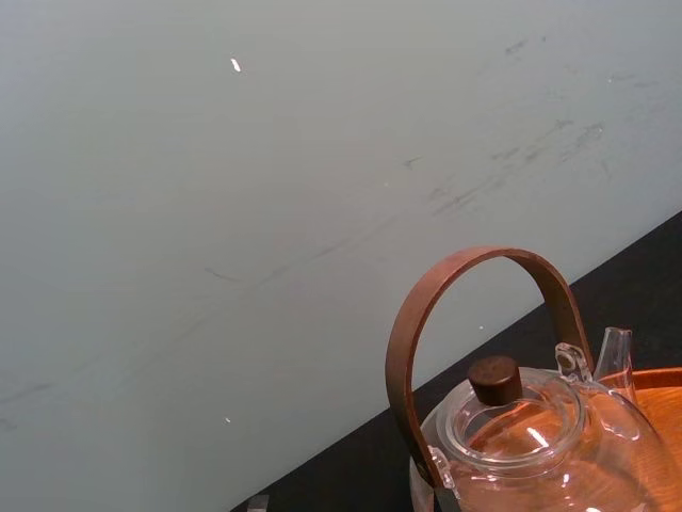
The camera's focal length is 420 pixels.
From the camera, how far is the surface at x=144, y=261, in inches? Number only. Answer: 15.0
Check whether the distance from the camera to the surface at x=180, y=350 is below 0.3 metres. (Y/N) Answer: N
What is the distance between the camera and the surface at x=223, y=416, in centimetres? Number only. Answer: 43.0
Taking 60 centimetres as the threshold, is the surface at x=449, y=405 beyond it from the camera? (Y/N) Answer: N
